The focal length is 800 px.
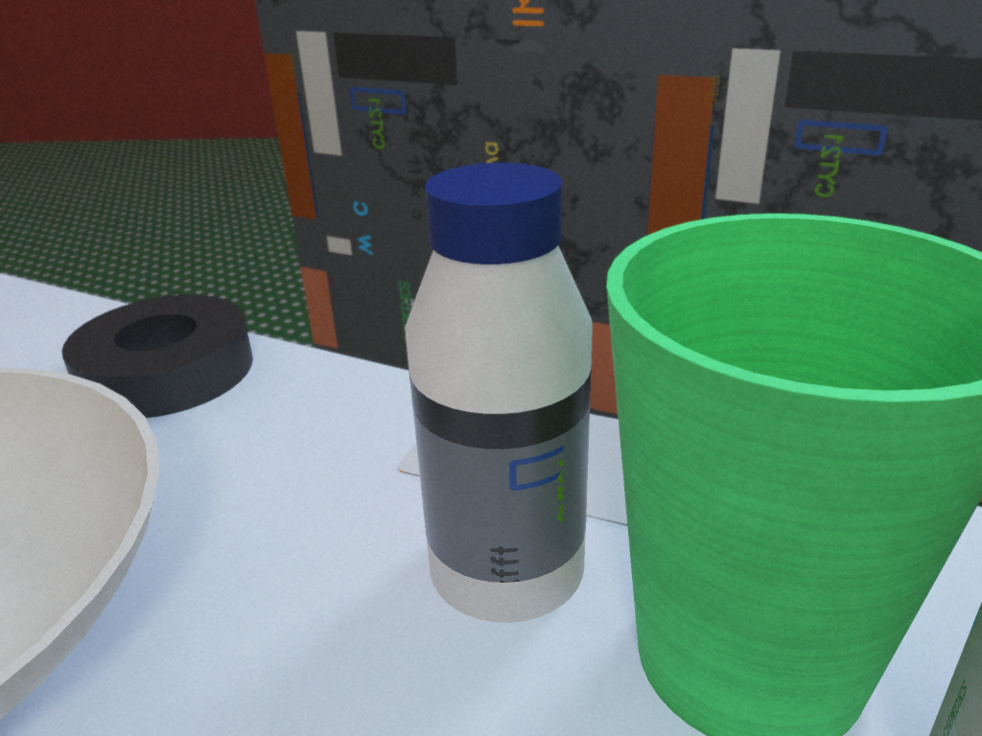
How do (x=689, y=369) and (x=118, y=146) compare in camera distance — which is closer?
(x=689, y=369)

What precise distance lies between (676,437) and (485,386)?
50 mm

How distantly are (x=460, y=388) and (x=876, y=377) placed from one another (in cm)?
9.6

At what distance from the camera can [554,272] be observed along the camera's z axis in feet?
0.580

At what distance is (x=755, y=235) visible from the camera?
183 millimetres

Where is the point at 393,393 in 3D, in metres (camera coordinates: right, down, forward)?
(-0.038, 0.010, 0.315)

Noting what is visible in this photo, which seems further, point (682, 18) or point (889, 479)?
point (682, 18)

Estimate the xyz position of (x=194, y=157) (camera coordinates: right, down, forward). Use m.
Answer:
(-1.223, -0.867, 3.285)

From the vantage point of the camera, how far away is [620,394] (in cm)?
15.7

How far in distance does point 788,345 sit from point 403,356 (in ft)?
2.028

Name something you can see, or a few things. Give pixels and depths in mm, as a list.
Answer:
- bottle (501, 394): 177 mm

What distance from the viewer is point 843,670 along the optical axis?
0.524 ft

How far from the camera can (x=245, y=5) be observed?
3245 mm

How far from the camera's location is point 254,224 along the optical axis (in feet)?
8.438

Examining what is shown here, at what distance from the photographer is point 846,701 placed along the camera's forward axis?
0.169 metres

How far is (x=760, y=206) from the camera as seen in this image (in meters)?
0.563

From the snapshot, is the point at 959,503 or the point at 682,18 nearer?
the point at 959,503

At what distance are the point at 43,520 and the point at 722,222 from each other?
21.5cm
